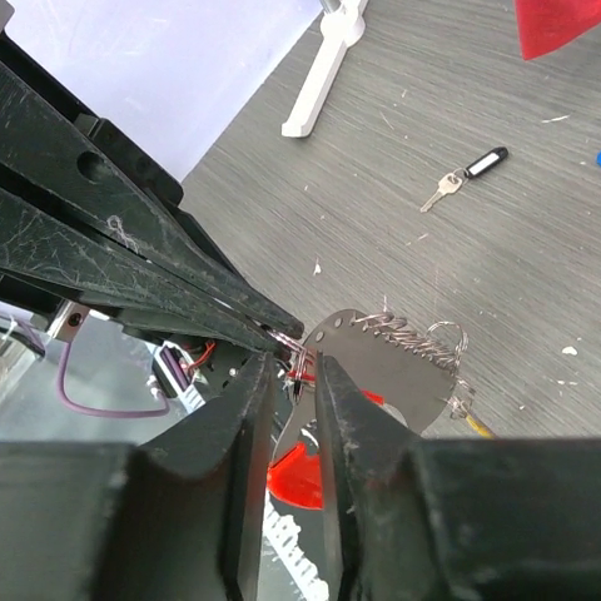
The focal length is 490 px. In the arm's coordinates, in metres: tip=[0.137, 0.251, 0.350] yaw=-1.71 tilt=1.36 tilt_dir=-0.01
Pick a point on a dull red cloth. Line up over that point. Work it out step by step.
Dull red cloth: at (550, 24)
Going straight down, the gripper lands at: (496, 477)
Offset right in the image ≈ 0.118 m
Offset up in the image ≈ 0.306 m
Image right, in the arm's axes = (cos(yaw), sin(yaw)) = (cos(-1.71), sin(-1.71)) = (-0.139, -0.990)
Image up, in the arm's axes = (-sin(yaw), cos(yaw)) = (0.990, -0.139)
Move = offset right × image right + offset up × image up = 0.118 × (-0.139, -0.990) + 0.306 × (0.990, -0.139) = (0.287, -0.159) m
New position = tip + move = (0.137, 0.251) + (0.287, -0.159) = (0.424, 0.092) m
Length of the move = √(0.287² + (-0.159)²) = 0.328 m
Lined up before moving (within 0.02 m)? 0.328 ≥ 0.02, so no
